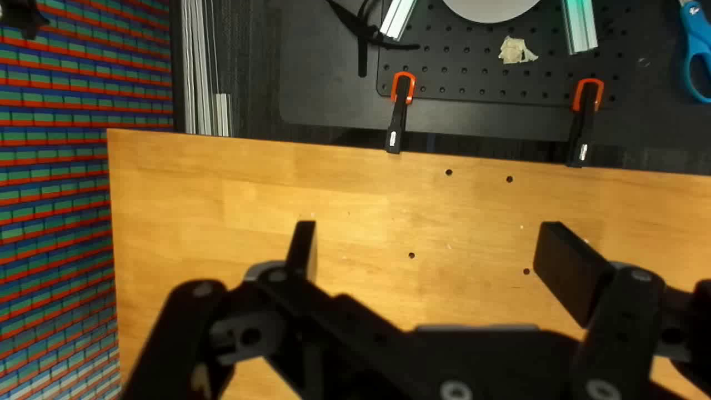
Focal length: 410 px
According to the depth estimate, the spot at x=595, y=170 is 525mm from the camera.
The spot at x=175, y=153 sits 677mm from the camera.
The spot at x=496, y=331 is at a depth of 96mm.
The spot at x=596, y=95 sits 486mm from the camera.
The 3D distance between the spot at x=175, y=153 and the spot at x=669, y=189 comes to 711mm.
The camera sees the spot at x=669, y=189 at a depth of 507mm.
